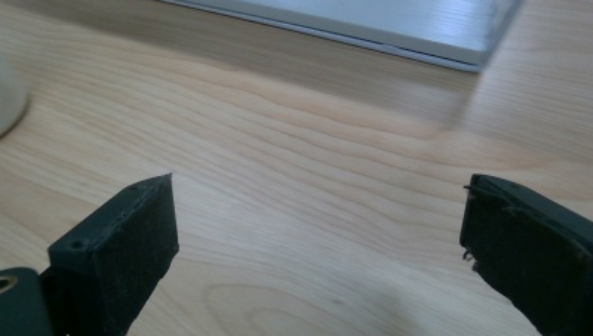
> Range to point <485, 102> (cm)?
approx. 19.3 centimetres
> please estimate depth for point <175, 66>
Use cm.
approx. 22.2 centimetres
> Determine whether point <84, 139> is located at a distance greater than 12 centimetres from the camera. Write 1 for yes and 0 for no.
1
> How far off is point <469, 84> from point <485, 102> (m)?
approx. 0.017 metres
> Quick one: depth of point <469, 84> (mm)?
approx. 202 millimetres
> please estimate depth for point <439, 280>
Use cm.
approx. 13.5 centimetres
